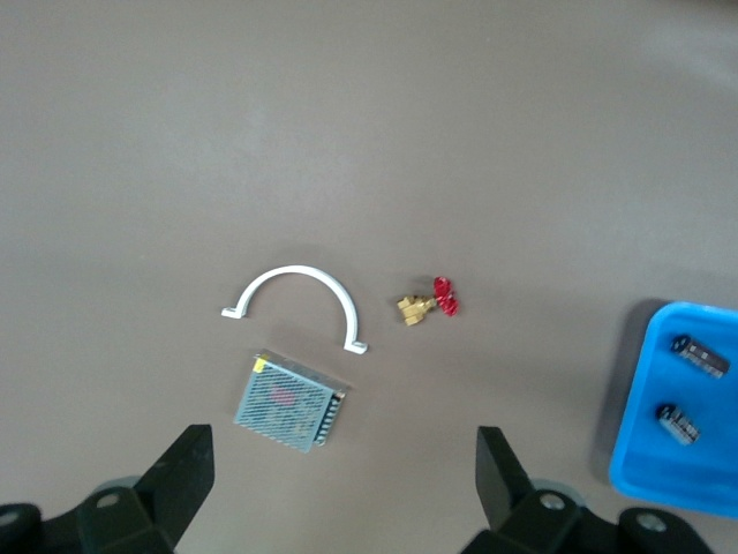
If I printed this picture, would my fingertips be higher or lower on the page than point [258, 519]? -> Higher.
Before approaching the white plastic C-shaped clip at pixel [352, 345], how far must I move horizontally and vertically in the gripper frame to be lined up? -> Left 2 cm, down 6 cm.
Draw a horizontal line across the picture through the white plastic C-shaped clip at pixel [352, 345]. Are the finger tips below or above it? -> Below.
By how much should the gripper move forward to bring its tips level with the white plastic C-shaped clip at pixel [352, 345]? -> 42 cm.
